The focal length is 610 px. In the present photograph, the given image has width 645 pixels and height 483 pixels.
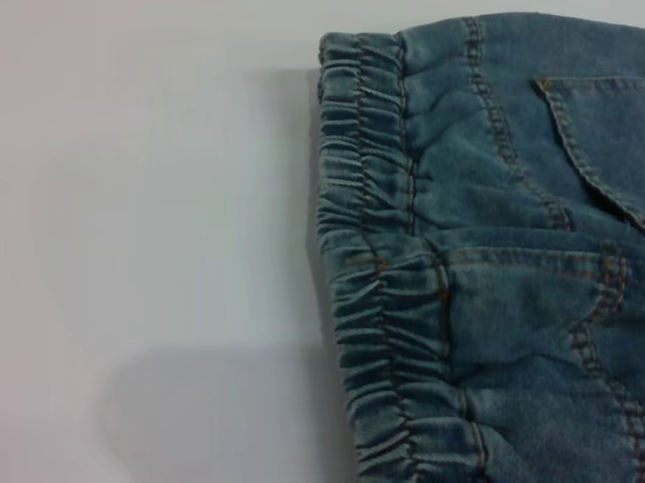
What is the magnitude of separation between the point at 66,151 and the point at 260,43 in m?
0.117

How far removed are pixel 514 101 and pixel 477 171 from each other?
0.061 meters

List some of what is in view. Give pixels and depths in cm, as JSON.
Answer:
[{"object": "gathered waistband", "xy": [383, 283], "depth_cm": 22.9}]

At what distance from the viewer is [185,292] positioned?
0.233 m

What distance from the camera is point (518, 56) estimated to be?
1.083 ft

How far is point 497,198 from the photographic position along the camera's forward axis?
265mm

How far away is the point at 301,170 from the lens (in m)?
0.277

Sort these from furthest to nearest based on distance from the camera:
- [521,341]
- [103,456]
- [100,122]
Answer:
[100,122] > [521,341] > [103,456]

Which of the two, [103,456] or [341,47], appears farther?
[341,47]

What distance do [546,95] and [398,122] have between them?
0.310 ft

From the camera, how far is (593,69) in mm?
345

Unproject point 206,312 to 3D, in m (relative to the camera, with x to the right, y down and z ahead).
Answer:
(-0.041, 0.026, 0.230)

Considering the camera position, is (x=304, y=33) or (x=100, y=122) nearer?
(x=100, y=122)

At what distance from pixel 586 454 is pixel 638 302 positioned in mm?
73

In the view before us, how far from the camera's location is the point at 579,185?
29.3 cm

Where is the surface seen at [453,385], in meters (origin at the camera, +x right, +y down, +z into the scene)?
(0.049, 0.051, 0.221)

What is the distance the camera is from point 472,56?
0.315 metres

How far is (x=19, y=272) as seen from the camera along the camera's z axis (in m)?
0.227
